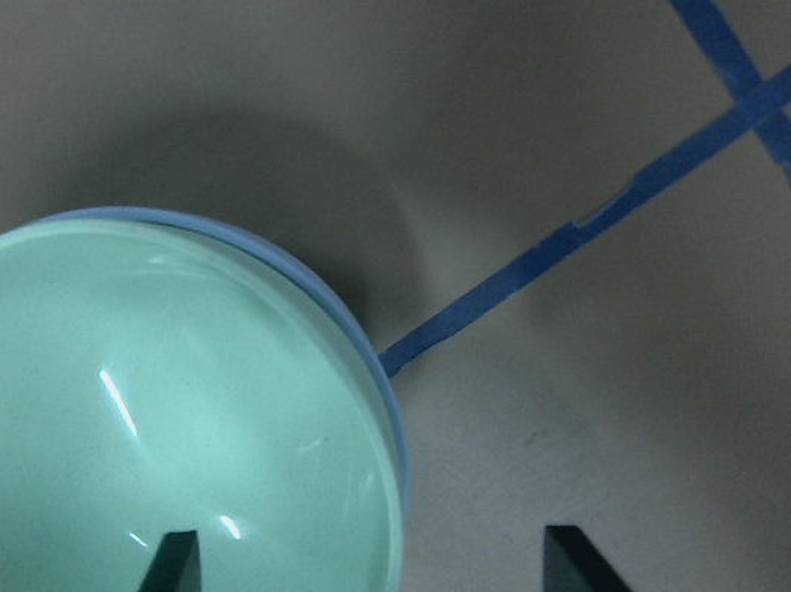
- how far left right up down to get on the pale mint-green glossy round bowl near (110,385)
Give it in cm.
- It needs 8.7 cm left and 1.8 cm up.
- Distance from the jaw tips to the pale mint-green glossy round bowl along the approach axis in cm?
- 9.7 cm along the approach axis.
